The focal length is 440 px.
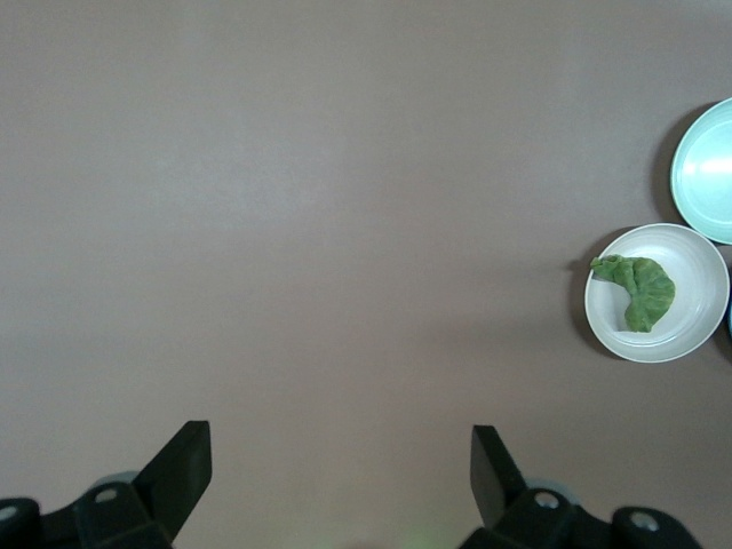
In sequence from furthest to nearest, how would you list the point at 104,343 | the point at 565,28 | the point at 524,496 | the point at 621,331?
the point at 104,343
the point at 621,331
the point at 565,28
the point at 524,496

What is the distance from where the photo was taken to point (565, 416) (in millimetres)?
668

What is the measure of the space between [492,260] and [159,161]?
1.641 feet

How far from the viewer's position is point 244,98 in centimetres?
61.9

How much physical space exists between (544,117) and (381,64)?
0.777 ft

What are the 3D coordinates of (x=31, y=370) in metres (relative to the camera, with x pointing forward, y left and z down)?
(0.687, 0.529, 0.142)

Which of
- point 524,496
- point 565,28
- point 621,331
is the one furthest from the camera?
point 621,331

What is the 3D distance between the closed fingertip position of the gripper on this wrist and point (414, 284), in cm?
49.3

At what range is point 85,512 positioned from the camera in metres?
0.102

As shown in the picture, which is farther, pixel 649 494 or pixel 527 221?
pixel 649 494

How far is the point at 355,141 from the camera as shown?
62.2 centimetres

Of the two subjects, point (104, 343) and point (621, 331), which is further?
point (104, 343)

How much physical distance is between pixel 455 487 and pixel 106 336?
588 millimetres

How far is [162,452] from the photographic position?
13.4cm

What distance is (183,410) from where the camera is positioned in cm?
68.7

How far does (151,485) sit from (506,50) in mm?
652

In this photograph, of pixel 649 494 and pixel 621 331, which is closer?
pixel 621 331

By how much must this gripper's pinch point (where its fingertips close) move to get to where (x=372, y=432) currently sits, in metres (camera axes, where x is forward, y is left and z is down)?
(0.517, -0.014, 0.174)

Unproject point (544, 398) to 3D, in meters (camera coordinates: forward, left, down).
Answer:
(0.665, -0.264, 0.179)

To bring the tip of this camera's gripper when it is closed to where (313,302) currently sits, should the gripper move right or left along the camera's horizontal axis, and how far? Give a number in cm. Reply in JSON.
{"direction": "left", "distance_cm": 7.2}

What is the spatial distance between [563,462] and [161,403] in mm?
628

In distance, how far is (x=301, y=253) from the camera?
64.8 centimetres

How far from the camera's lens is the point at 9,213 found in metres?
0.654

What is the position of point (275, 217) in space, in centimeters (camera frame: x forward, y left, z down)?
(64.2, 13.7, -8.9)

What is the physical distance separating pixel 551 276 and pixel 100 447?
0.748 meters

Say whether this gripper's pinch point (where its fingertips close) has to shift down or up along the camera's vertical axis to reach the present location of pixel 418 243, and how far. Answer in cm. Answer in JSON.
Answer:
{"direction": "up", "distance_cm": 11.5}

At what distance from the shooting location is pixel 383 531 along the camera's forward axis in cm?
70.4
